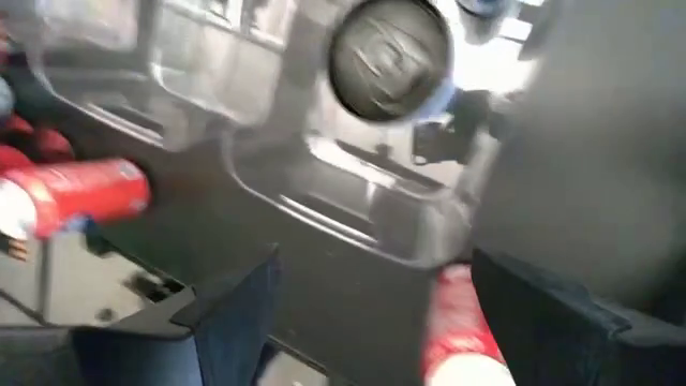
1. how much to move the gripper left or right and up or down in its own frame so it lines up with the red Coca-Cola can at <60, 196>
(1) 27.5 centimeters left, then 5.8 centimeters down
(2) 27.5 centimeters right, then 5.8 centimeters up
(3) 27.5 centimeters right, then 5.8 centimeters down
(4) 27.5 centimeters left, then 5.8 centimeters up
1
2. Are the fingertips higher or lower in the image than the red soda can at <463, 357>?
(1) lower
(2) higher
2
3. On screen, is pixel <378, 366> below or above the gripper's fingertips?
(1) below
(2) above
1
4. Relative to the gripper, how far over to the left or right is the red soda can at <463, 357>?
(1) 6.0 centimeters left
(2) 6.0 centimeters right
2
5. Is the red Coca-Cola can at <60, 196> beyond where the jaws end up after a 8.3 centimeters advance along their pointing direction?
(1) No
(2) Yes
2
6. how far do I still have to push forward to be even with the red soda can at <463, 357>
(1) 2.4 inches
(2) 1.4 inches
1
